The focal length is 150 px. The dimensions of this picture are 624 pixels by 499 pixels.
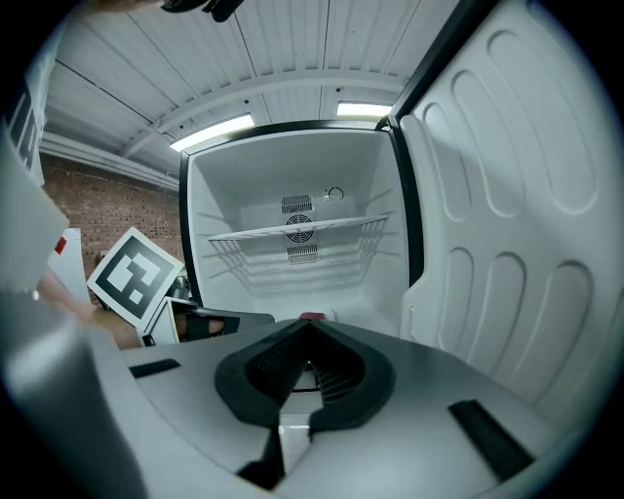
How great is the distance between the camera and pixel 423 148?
144 mm

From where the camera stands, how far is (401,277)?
25.0cm

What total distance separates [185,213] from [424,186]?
0.377 metres

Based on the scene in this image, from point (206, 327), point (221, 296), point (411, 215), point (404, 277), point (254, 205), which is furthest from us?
point (254, 205)

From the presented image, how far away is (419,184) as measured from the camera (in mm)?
163

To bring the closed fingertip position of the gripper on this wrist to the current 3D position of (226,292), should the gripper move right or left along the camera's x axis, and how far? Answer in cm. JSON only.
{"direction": "left", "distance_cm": 18.0}

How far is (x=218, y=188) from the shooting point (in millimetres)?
299

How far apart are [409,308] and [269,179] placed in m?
0.402

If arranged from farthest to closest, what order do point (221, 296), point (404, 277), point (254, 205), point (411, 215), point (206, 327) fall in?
1. point (254, 205)
2. point (221, 296)
3. point (404, 277)
4. point (411, 215)
5. point (206, 327)

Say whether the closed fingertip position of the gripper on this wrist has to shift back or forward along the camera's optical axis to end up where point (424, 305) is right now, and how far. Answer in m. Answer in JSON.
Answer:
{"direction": "forward", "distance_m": 0.060}

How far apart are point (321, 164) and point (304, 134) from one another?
106mm

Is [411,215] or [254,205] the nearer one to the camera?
[411,215]

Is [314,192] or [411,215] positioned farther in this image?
[314,192]

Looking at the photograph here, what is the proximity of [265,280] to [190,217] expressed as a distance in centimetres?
27.7

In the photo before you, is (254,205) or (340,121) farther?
(254,205)

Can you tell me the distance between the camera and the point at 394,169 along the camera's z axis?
0.729ft

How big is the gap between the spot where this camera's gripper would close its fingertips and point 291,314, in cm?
35.9

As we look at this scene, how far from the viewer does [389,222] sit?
0.269 metres

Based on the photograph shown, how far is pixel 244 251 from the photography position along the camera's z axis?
1.374 ft

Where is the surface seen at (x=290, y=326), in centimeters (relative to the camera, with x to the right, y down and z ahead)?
(-1.4, 5.3, 9.4)

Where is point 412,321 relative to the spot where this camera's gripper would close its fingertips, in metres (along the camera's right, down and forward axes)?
(0.154, 0.050, 0.068)

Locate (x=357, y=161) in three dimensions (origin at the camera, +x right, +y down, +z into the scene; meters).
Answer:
(0.108, -0.203, 0.301)

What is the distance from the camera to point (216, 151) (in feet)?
0.687

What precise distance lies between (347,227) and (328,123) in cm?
28.6

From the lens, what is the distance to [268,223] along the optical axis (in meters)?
0.427

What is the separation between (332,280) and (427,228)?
1.062ft

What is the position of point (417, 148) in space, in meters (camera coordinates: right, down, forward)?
(0.147, -0.137, 0.151)
